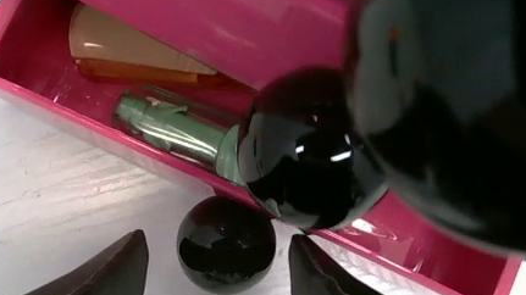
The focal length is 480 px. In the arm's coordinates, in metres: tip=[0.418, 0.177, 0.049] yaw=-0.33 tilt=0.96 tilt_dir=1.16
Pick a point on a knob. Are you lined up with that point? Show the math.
Knob: pixel (226, 245)
Spot straight below the gripper: (217, 246)
Offset right in the picture ≈ 0.002 m
Offset up in the picture ≈ 0.001 m
Picture right, in the arm's axes = (cos(yaw), sin(yaw)) = (cos(-0.33), sin(-0.33)) = (0.946, -0.324)
Picture up, in the arm's axes = (-sin(yaw), cos(yaw)) = (0.324, 0.946)
Move = offset right × picture right + offset up × picture up = 0.002 × (0.946, -0.324) + 0.001 × (0.324, 0.946) = (0.002, 0.000) m
New position = tip + move = (0.418, 0.177) + (0.002, 0.000) = (0.420, 0.177) m
Distance to move = √(0.002² + 0.000²) = 0.002 m
Lined up (within 0.02 m)? 0.002 < 0.02, so yes
